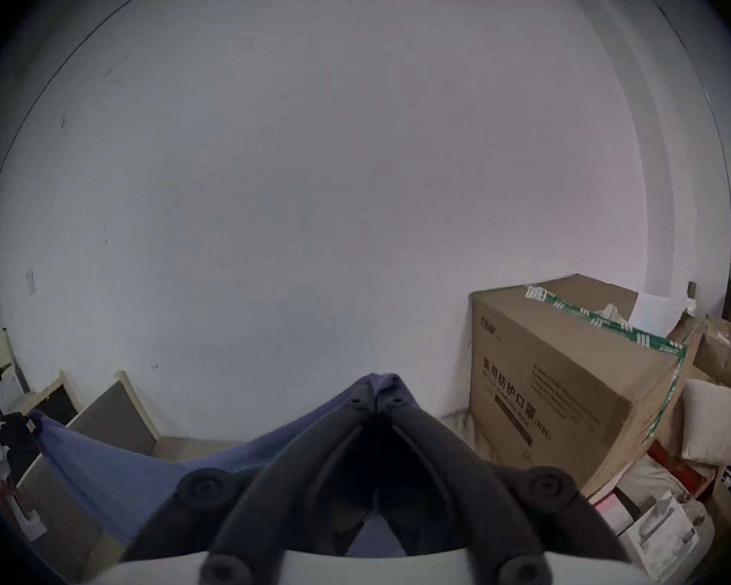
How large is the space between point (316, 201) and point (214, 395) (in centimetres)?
81.2

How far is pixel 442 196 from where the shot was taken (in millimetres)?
670

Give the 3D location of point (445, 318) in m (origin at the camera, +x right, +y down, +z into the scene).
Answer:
(0.263, 0.087, 0.783)

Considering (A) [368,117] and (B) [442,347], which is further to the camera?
(B) [442,347]

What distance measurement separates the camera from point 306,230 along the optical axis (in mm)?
678

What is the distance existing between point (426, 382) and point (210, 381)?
813 millimetres

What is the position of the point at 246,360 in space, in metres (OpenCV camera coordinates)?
(-0.412, 0.234, 0.767)

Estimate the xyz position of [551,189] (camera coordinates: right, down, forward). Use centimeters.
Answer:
(66.0, -36.2, 65.7)

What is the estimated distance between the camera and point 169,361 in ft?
2.45

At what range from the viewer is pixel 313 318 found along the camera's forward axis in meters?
0.75

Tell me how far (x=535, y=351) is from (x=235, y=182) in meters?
0.90

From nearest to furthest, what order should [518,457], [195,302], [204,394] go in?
[518,457], [195,302], [204,394]

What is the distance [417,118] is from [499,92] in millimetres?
343

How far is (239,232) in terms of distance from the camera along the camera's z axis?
660mm

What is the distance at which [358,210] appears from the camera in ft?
2.21

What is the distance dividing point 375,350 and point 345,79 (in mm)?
869

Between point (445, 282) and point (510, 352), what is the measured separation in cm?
29.8

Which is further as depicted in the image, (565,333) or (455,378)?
(455,378)

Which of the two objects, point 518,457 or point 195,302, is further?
point 195,302

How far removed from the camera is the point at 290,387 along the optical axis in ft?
2.64

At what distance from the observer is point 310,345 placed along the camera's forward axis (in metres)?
0.77

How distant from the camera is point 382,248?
0.71 m

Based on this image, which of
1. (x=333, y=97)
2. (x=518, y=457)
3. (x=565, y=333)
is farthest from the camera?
(x=333, y=97)
